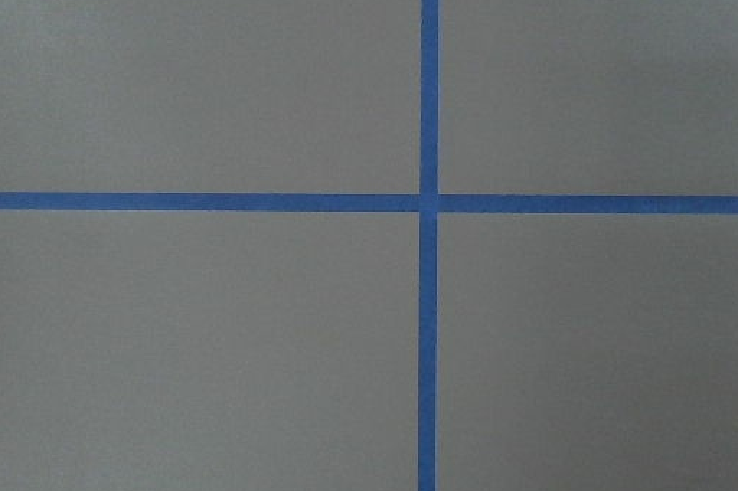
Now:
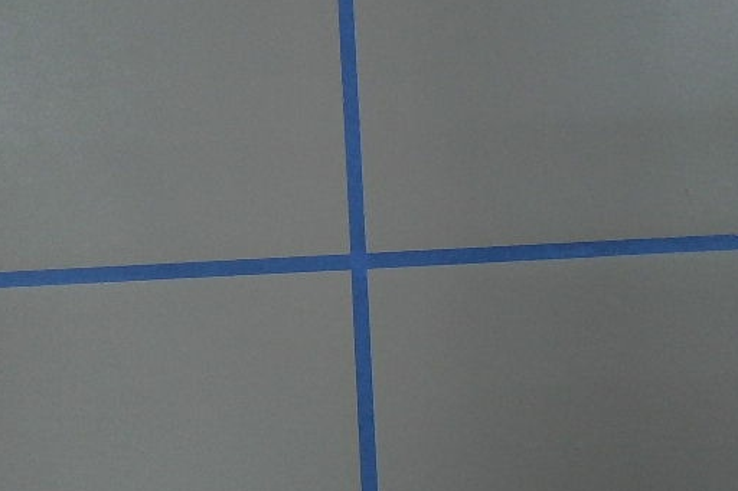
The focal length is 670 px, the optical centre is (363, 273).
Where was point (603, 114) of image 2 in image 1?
[713, 53]
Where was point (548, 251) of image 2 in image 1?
[641, 203]
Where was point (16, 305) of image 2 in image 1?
[46, 231]
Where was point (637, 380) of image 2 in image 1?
[728, 352]
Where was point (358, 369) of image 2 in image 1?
[421, 322]
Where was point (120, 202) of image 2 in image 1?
[165, 121]
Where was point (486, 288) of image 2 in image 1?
[569, 241]
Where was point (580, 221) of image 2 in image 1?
[678, 172]
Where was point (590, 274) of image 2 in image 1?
[685, 232]
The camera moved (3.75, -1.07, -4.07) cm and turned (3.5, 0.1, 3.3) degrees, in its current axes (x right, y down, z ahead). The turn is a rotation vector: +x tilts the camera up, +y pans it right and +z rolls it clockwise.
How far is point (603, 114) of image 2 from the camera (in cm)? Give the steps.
Match in image 1: (713, 53)
Lens distortion: small
Corrected for the turn = (713, 53) rotated by (-3.5, -0.1, -3.3) degrees = (693, 78)
Shift in x = 693 - 603 = 90 px
Pixels from centre = 693 - 363 = 330 px
Depth = (focal length × move right - pixels from centre × move ahead) / shift = (670 × 3.75 - 330 × (-4.07)) / 90 = (2512.5 - (-1343.1)) / 90 = 3855.6 / 90 = 42.8 cm
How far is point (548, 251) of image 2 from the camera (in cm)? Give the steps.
Match in image 1: (641, 203)
Lens distortion: small
Corrected for the turn = (641, 203) rotated by (-3.5, -0.1, -3.3) degrees = (635, 228)
Shift in x = 635 - 548 = 87 px
Pixels from centre = 635 - 363 = 272 px
Depth = (focal length × move right - pixels from centre × move ahead) / shift = (670 × 3.75 - 272 × (-4.07)) / 87 = (2512.5 - (-1107.04)) / 87 = 3619.54 / 87 = 41.6 cm
